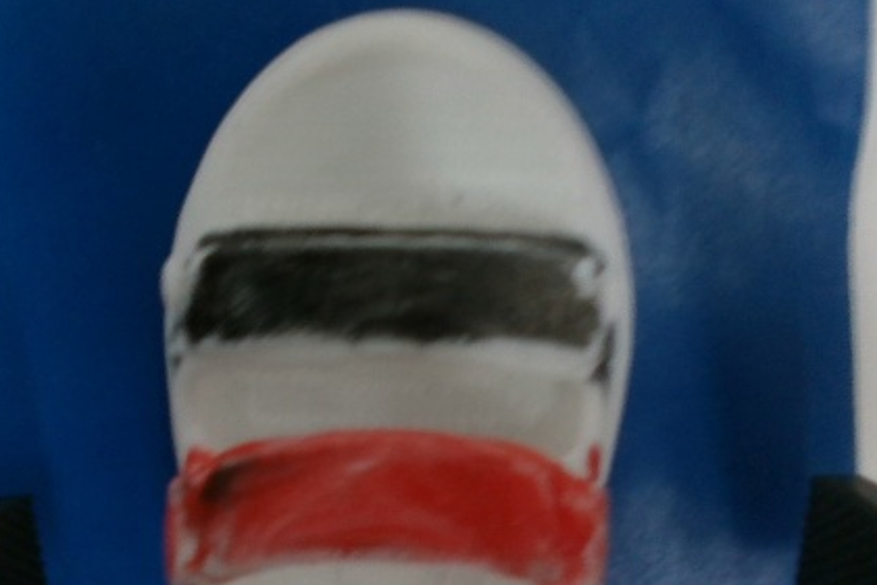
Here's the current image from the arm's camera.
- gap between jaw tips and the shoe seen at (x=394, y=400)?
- The separation between the fingertips and the shoe seen at (x=394, y=400) measures 25 millimetres.
